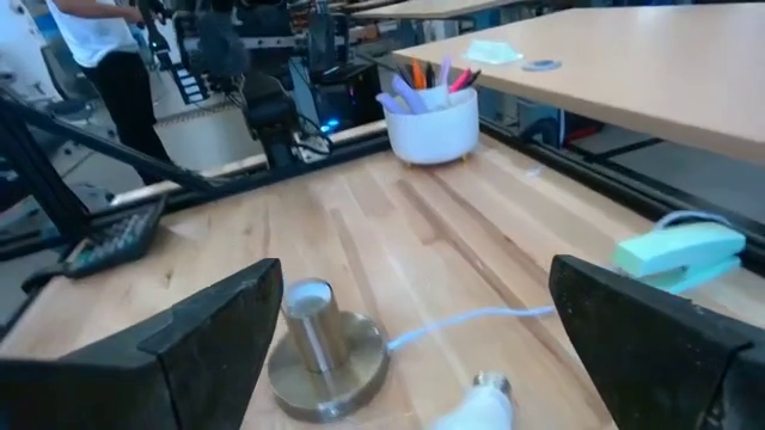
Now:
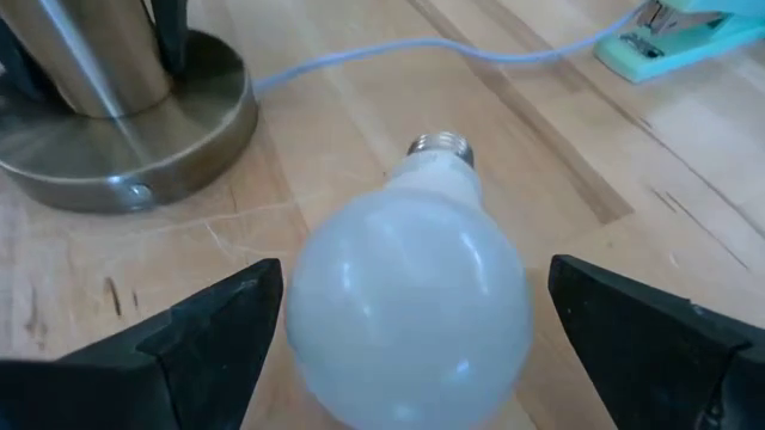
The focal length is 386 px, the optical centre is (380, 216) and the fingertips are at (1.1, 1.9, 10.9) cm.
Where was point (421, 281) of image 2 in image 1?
out of view
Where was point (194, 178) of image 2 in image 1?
[360, 400]
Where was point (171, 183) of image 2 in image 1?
[348, 406]
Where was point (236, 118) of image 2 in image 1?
[379, 367]
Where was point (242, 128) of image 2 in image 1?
[382, 372]
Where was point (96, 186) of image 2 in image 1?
[313, 411]
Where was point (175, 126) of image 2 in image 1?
[350, 373]
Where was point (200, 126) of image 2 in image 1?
[362, 373]
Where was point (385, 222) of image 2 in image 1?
out of view
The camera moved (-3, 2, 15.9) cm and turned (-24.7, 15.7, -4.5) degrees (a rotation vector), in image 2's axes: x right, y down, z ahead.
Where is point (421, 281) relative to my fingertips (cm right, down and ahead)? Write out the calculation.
In image 1: out of view, so can't triangulate
Estimated depth ≈ 8.5 cm
Right of the camera = (x - centre x) × depth / focal length = (421 - 380) × 8.5 / 386 = 0.9 cm
Down from the camera = (y - centre y) × depth / focal length = (281 - 216) × 8.5 / 386 = 1.4 cm
Offset = (right, down, depth) - fingertips = (0.9, 1.4, 8.5) - (1.1, 1.9, 10.9) = (-0.2, -0.5, -2.4) cm
If I closed now, would that point be between the fingertips? maybe
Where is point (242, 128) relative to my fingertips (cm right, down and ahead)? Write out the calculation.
In image 1: (382, 372)
Lens distortion: small
Corrected for the turn = (382, 372) rotated by (24.7, -15.7, 4.5) degrees = (270, 195)
Disparity in y = 195 - 128 = 67 px
Pixels from centre = 195 - 216 = -21 px
Depth = (focal length × move down - pixels from centre × move ahead) / disparity = (386 × 2 - (-21) × 15.9) / 67 = (772 - (-333.9)) / 67 = 1105.9 / 67 = 16.5 cm
Right of the camera = (x - centre x) × depth / focal length = (242 - 380) × 16.5 / 386 = -5.9 cm
Down from the camera = (y - centre y) × depth / focal length = (128 - 216) × 16.5 / 386 = -3.8 cm
Offset = (right, down, depth) - fingertips = (-5.9, -3.8, 16.5) - (1.1, 1.9, 10.9) = (-7.0, -5.7, 5.6) cm
If I closed now, would that point be between the fingertips? no
